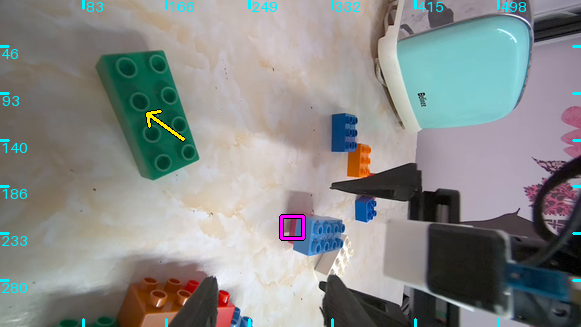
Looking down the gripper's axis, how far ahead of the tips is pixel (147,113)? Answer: 55mm
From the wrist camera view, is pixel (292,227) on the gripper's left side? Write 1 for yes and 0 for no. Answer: 0
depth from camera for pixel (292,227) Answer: 242mm
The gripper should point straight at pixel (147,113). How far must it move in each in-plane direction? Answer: 65mm to the left, then 58mm up
